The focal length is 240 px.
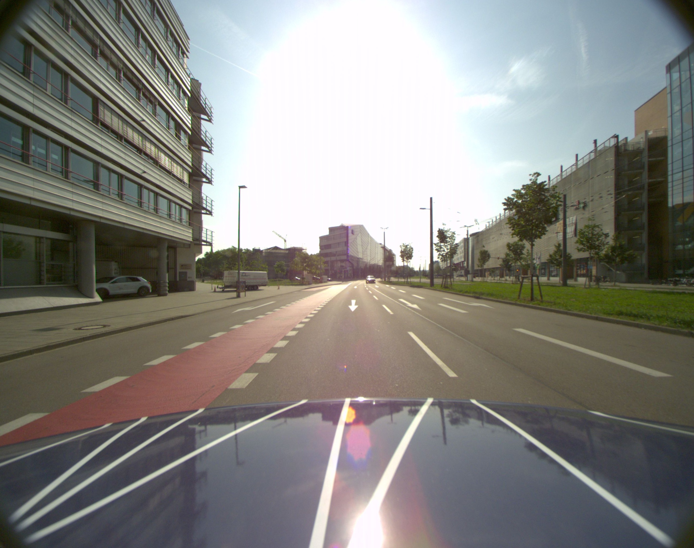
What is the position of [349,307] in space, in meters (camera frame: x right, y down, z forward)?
(0.03, 1.60, 12.84)

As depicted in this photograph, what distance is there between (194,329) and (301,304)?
6738mm

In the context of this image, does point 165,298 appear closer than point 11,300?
No

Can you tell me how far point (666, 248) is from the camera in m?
36.6

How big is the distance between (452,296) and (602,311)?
8.05 metres

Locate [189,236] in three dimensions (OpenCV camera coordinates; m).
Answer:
(-13.54, -3.42, 20.80)

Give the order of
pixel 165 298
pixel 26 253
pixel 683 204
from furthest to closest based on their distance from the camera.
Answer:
pixel 683 204, pixel 165 298, pixel 26 253

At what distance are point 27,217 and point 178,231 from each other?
28.8 feet

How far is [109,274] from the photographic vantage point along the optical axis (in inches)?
741

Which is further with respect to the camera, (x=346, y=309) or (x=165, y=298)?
(x=165, y=298)

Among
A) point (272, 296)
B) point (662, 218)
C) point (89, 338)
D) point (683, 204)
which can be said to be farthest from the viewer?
point (662, 218)

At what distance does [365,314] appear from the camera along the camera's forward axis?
10579 mm

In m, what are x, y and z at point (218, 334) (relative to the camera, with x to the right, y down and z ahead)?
(-3.84, 1.72, 7.20)

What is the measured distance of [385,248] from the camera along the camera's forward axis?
2189 inches

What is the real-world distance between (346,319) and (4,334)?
390 inches

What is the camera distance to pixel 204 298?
18.0 metres

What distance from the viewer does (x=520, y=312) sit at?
9.69 meters

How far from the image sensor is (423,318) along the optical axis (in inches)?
358

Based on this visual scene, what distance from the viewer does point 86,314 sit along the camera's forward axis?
10586 mm

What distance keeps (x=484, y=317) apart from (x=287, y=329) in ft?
23.1

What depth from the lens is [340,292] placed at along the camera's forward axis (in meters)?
24.5

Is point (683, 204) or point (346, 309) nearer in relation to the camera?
point (346, 309)

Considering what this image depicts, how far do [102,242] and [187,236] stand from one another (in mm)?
5744
